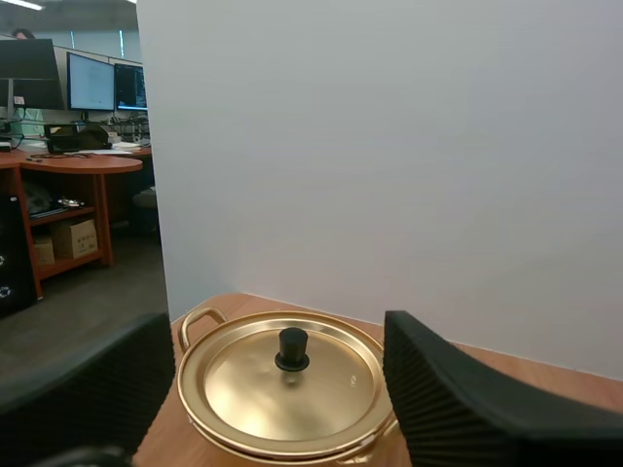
> Taking depth into account, what's the distance between the lid at (282, 384) and point (274, 222)?
Around 28.7 centimetres.
> I need to know which is nearer the camera, the lid at (282, 384) or point (270, 42).
Closer: the lid at (282, 384)
> Please report the distance between the lens and point (23, 433).
The camera is 6.3 centimetres from point (23, 433).
> From where this photo was taken, how far away is point (361, 169)?
The depth is 46.3 centimetres.
> Which one is closer to the lens, point (274, 222) or point (110, 69), in this image?
That's point (274, 222).
> Please report the distance between the lens and point (501, 114).
Maybe 39.4 centimetres.
> If I'm looking through this camera, how far away is point (290, 20)?
Its depth is about 44.1 centimetres.
